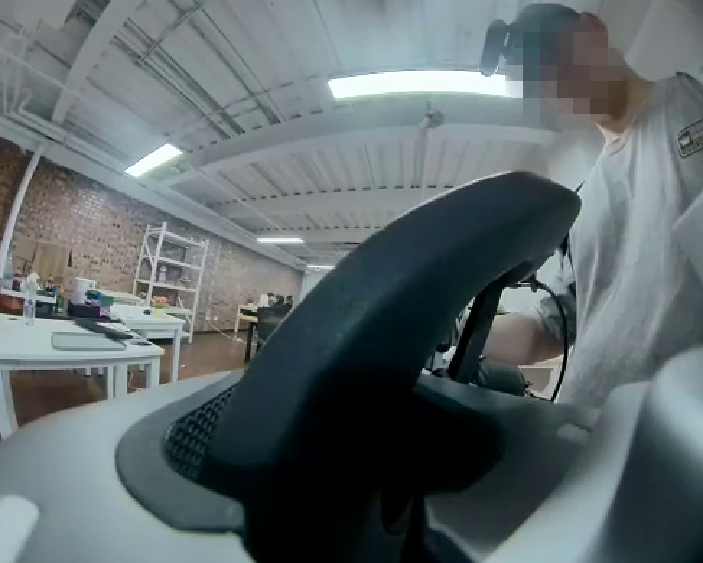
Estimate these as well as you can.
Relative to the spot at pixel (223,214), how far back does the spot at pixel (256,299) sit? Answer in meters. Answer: Roughly 1.77 meters
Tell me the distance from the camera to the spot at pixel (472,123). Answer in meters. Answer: Roughly 1.49 meters
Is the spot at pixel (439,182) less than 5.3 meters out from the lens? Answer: Yep
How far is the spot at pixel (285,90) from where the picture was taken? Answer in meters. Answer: Roughly 1.51 meters
